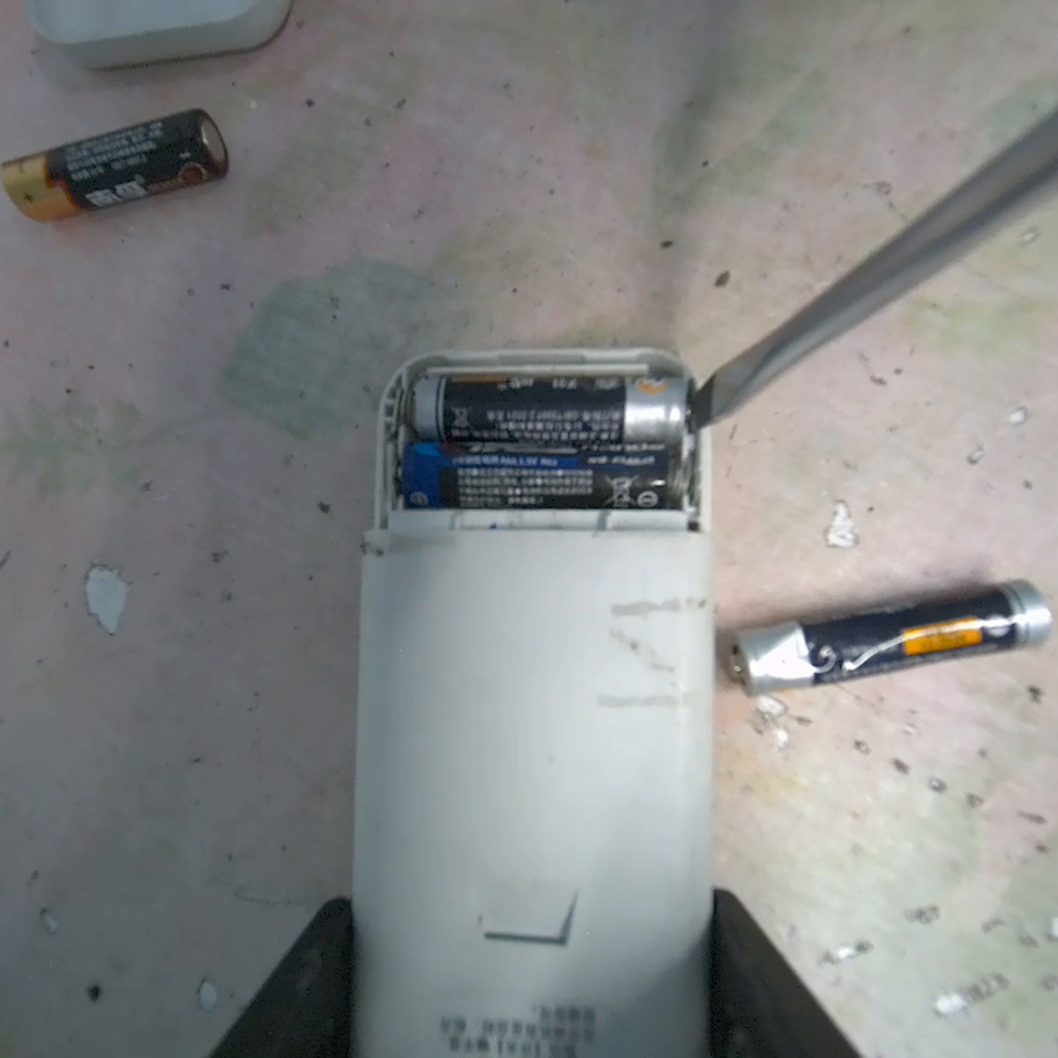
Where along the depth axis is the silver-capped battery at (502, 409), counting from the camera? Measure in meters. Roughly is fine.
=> about 0.10 m
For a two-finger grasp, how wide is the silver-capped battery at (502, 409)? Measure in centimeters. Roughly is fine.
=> about 1 cm
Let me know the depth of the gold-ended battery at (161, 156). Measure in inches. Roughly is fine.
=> about 4 in
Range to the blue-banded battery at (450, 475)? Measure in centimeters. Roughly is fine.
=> about 10 cm
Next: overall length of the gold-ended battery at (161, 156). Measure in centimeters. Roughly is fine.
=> about 4 cm
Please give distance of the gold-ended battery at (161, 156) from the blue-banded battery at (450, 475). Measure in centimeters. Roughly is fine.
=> about 9 cm
